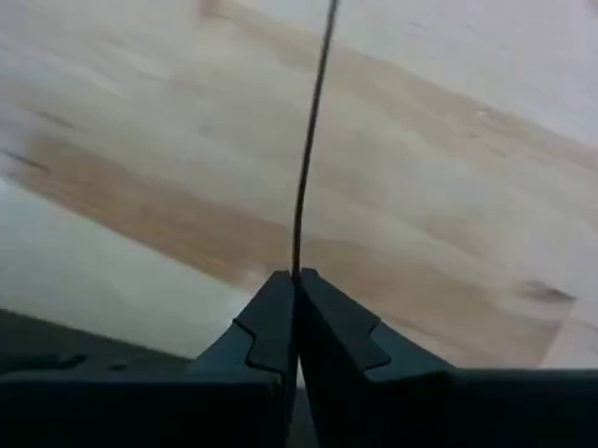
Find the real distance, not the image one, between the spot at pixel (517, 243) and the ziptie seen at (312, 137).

approx. 3.0 inches

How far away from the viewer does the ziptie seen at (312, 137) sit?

approx. 5.4 inches

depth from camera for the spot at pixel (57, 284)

approx. 5.8 inches

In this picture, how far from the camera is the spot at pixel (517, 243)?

approx. 5.4 inches

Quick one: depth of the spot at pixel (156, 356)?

approx. 5.8 inches

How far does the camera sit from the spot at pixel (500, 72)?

approx. 5.2 inches

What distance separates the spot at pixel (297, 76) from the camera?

approx. 5.3 inches

